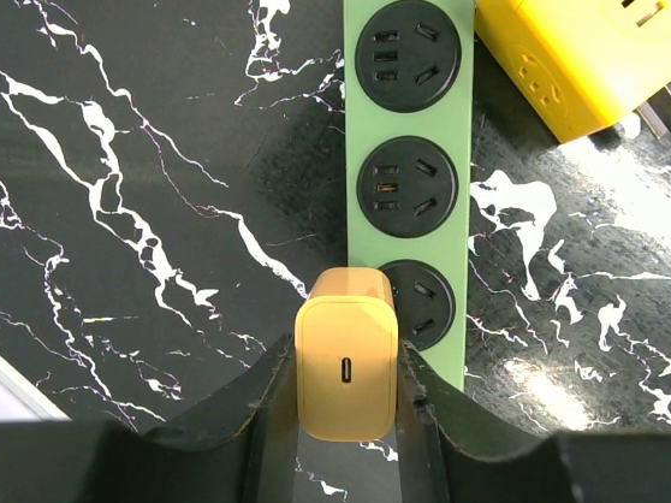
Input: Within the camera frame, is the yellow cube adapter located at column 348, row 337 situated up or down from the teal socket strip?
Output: down
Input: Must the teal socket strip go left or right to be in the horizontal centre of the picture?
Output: left
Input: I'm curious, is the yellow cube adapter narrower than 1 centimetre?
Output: no
